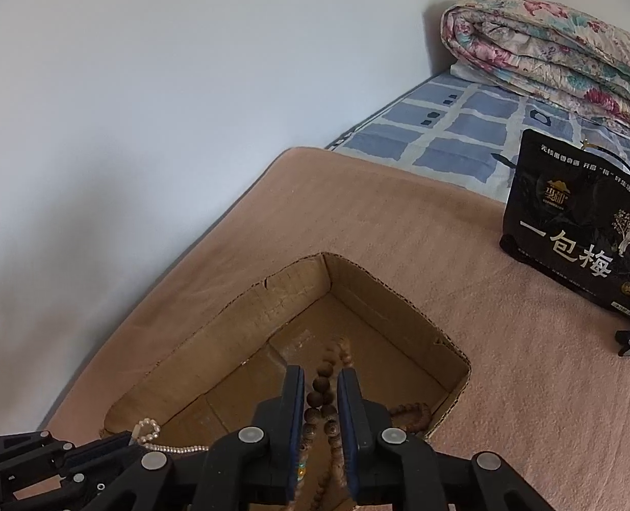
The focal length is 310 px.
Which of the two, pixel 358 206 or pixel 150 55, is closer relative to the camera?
pixel 150 55

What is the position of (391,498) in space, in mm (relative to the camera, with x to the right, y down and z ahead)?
(19, 59, 59)

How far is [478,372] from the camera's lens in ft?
0.757

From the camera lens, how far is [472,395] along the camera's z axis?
0.719 feet

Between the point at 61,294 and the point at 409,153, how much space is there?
0.549 meters

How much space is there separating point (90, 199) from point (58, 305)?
0.133m

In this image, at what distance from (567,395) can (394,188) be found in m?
0.322

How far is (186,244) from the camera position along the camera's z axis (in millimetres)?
413

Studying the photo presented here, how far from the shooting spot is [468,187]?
401mm

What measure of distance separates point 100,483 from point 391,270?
12.17 inches

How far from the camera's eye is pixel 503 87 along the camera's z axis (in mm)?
684

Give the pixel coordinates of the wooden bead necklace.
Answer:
(323, 405)

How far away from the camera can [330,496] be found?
0.180 meters

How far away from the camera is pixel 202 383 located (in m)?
0.254

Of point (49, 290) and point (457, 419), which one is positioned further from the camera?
point (49, 290)

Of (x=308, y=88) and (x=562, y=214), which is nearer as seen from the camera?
(x=562, y=214)

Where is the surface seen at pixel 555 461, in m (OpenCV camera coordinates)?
(0.201, 0.161, 0.158)

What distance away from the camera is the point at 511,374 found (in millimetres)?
222
